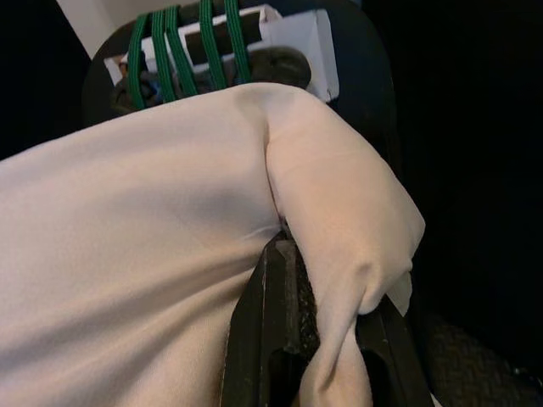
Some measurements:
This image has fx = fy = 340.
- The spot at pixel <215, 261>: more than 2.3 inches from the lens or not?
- Yes
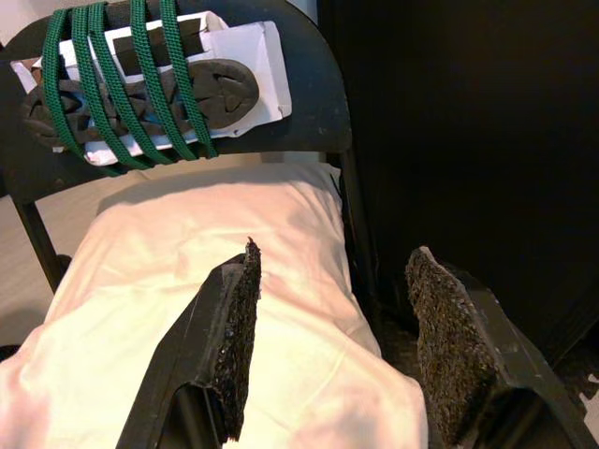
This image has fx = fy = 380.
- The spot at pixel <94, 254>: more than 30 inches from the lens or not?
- No
